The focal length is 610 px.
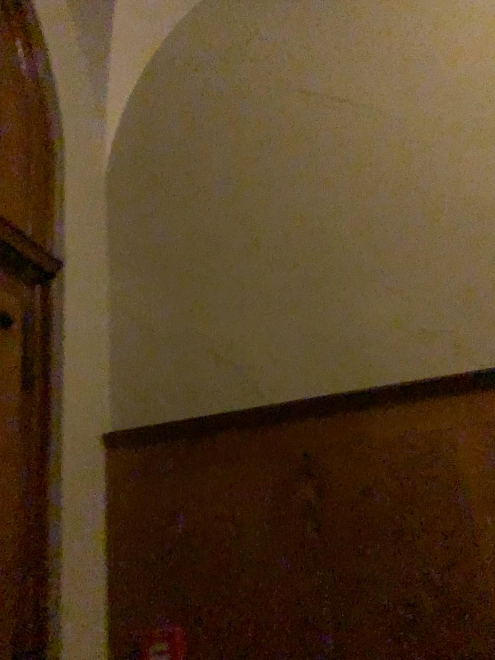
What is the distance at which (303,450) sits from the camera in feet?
6.99

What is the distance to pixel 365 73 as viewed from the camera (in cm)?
261

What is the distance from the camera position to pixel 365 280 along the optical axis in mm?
2304

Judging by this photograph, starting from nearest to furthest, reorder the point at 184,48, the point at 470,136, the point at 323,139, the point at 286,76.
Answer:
the point at 470,136, the point at 323,139, the point at 286,76, the point at 184,48

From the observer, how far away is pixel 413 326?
219 centimetres

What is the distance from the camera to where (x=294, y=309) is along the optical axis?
2.35m

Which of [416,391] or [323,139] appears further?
[323,139]

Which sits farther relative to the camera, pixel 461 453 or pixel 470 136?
pixel 470 136

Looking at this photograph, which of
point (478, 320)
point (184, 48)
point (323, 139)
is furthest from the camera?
point (184, 48)

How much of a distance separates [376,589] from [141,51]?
2568 mm

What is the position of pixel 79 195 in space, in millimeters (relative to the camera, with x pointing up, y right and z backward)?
(562, -704, -2545)

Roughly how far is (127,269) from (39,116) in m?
0.70

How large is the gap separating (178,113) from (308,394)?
1.48m

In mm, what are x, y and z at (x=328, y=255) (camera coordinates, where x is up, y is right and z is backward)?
(293, 320, -2383)

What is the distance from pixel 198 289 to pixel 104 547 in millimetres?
1047

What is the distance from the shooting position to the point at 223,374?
2349 mm

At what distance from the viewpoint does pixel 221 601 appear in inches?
80.0

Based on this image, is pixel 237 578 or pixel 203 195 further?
pixel 203 195

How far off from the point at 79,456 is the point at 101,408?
0.27m

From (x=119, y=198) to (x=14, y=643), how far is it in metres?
1.81

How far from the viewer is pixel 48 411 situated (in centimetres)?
213

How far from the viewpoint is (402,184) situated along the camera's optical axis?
94.2 inches

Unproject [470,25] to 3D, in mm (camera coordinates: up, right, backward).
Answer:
(1276, 935, -2540)
